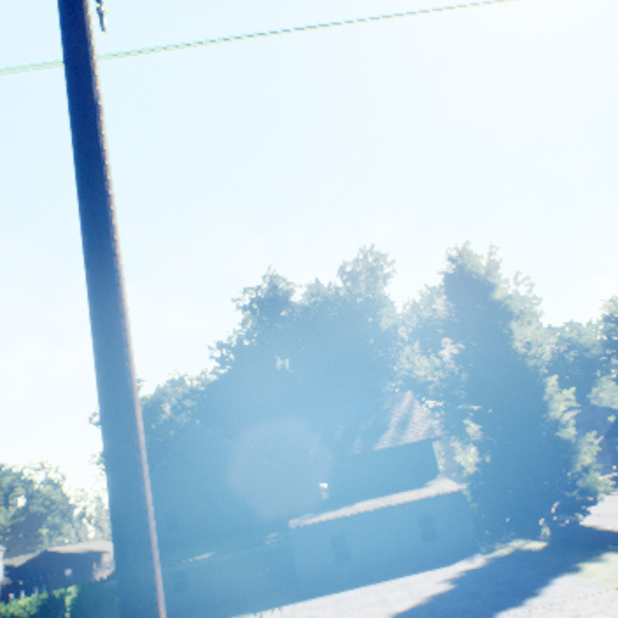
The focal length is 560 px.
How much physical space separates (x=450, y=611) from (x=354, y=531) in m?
13.0

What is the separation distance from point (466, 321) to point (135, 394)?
27636 millimetres

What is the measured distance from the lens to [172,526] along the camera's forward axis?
35.5 metres

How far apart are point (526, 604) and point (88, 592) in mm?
41877

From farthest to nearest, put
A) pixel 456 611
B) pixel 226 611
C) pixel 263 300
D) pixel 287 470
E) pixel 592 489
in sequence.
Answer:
pixel 263 300, pixel 287 470, pixel 226 611, pixel 592 489, pixel 456 611

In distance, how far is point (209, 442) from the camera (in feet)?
121

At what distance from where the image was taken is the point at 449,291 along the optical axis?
29947 millimetres

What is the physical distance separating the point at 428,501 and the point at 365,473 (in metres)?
6.22

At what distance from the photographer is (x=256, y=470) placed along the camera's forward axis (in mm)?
36325

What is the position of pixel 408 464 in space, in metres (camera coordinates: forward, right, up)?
(36.27, 6.70, -10.52)

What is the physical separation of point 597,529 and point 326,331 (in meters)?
36.6

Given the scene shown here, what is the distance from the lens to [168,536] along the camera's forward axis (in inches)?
1379

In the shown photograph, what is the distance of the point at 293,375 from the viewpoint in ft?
150

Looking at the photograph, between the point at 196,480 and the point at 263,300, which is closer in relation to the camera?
the point at 196,480

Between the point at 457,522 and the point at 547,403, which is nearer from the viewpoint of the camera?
the point at 547,403

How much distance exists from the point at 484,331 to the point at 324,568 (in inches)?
605

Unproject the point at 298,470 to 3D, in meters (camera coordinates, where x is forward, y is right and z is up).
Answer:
(36.21, -0.61, -10.76)

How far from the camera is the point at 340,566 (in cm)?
2967

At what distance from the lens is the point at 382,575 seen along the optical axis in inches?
1146

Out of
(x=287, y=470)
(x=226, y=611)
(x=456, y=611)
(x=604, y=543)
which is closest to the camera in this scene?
(x=456, y=611)

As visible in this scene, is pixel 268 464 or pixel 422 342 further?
pixel 422 342

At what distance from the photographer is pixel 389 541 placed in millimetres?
30059

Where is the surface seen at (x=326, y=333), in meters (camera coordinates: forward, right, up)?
(57.36, 1.94, -2.83)
